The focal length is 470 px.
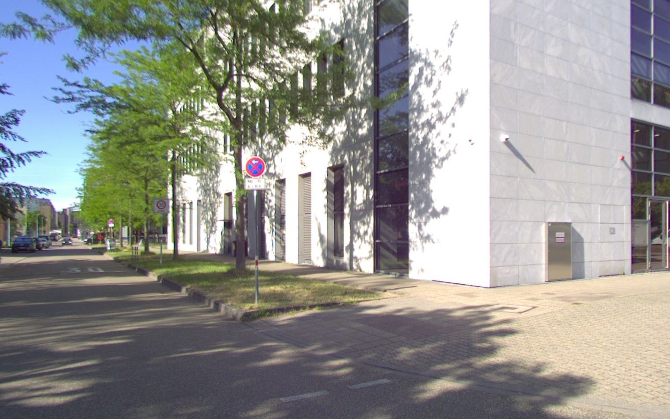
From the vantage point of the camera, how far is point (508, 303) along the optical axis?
30.7ft

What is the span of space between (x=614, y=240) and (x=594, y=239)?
112 centimetres

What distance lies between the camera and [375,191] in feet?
55.6

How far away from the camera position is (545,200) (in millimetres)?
13025

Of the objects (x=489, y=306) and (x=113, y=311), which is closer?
(x=489, y=306)

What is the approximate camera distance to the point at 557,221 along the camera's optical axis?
13227mm

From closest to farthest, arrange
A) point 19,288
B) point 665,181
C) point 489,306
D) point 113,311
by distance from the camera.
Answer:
point 489,306 < point 113,311 < point 19,288 < point 665,181

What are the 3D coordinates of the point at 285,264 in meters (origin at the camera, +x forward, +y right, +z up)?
(24.36, -2.53, -2.75)

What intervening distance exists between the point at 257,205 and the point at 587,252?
1873 cm

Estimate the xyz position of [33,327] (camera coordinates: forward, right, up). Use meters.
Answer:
(8.46, -5.21, -1.99)

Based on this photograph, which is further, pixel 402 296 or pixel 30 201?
pixel 30 201

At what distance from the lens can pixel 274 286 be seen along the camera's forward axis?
1320 cm

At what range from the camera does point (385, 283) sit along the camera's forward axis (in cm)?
1389

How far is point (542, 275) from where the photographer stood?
12811 mm

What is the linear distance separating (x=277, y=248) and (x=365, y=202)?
9273 millimetres

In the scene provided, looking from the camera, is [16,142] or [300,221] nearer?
[300,221]

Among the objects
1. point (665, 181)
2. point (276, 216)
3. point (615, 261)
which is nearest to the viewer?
point (615, 261)

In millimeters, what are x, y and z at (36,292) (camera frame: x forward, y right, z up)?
(13999, -8523, -2333)

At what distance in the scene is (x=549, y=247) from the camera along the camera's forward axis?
12975 mm

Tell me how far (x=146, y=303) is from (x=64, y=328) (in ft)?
10.8

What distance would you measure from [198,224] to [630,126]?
34.3m

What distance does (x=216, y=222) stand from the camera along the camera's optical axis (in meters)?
35.7

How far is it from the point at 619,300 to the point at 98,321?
9.96m
